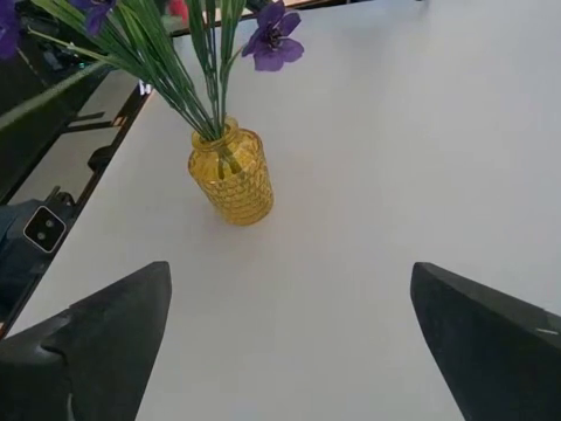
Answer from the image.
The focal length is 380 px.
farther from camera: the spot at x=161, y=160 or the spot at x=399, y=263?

The spot at x=161, y=160.

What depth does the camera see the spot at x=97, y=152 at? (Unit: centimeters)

55.1 centimetres.

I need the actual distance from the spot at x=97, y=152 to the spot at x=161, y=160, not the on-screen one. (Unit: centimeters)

13.2 centimetres.

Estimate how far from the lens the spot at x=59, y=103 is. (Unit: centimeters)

240.5 centimetres.

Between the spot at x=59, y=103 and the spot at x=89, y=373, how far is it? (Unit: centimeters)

284.5 centimetres.

